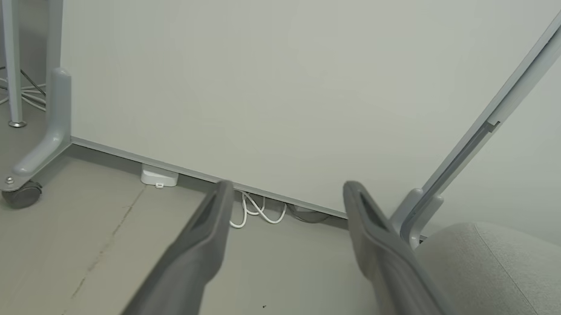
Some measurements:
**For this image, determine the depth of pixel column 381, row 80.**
67.7 centimetres

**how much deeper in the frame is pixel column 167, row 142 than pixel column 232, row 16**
15.1 centimetres

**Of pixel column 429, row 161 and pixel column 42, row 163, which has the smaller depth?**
pixel column 42, row 163

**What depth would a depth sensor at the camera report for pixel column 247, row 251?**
74.5 centimetres

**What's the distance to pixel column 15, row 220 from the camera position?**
60.1 centimetres

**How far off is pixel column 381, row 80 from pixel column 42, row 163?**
77.8 centimetres

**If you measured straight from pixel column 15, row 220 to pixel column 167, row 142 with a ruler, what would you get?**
33.9 centimetres

